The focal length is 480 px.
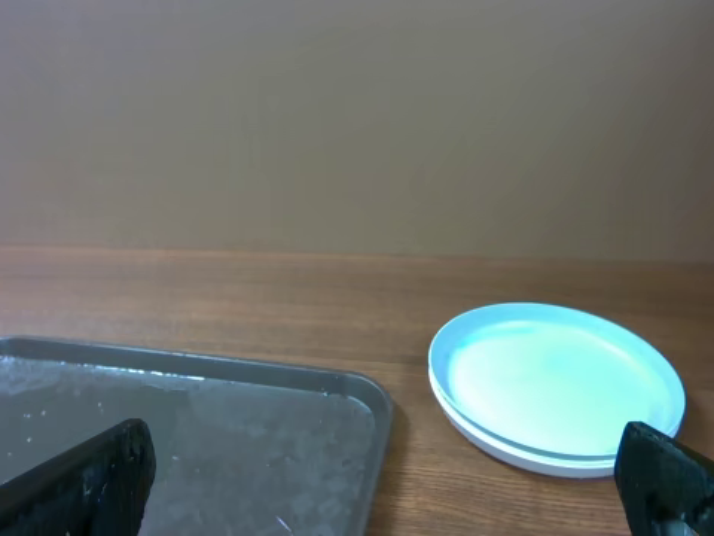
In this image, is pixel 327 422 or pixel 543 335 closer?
pixel 327 422

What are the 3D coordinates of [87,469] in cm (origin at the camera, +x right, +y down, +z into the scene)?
(-4.2, 3.1, 7.7)

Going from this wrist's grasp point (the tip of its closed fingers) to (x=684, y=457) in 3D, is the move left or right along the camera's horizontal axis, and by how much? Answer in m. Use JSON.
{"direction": "right", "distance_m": 0.046}

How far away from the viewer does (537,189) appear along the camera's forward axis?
56.4 cm

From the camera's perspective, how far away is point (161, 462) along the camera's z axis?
0.34 m

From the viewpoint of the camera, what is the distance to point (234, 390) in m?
0.40

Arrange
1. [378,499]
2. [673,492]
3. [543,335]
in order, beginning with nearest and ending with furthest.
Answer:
[673,492]
[378,499]
[543,335]

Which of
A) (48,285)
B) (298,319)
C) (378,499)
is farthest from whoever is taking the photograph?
(48,285)

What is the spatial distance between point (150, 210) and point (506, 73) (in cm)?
48.4

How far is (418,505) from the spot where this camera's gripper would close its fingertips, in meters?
0.23

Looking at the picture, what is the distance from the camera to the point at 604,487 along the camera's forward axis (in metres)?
0.29

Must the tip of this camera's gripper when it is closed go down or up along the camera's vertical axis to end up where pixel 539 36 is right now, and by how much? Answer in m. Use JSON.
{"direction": "up", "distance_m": 0.277}

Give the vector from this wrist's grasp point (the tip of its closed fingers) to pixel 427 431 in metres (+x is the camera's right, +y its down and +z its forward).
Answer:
(0.046, 0.084, 0.254)

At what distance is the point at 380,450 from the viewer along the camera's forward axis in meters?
0.32

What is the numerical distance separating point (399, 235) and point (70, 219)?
46.0cm

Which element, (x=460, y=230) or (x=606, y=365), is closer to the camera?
(x=606, y=365)

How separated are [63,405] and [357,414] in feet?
0.77

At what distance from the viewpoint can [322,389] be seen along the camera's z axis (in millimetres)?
392

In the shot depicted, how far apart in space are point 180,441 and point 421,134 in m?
0.40

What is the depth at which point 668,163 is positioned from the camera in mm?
524

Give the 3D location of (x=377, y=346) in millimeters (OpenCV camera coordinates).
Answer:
(19, 72, 449)

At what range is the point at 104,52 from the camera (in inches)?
22.79

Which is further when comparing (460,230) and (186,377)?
(460,230)

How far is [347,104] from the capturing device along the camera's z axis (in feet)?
1.83

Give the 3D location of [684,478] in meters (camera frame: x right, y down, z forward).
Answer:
(0.051, 0.032, 0.071)

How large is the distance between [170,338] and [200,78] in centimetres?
30.5

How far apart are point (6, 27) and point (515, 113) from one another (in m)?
0.60
